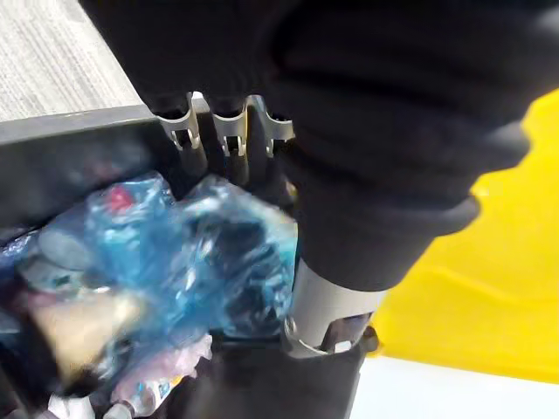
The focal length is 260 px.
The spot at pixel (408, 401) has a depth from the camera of 44.2 cm.
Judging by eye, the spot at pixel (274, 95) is 6.1 cm from the camera.
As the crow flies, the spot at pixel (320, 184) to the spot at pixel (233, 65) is 3.5 cm.
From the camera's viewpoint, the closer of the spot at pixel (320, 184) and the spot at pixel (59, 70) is the spot at pixel (320, 184).
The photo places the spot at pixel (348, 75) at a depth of 4.9 cm.
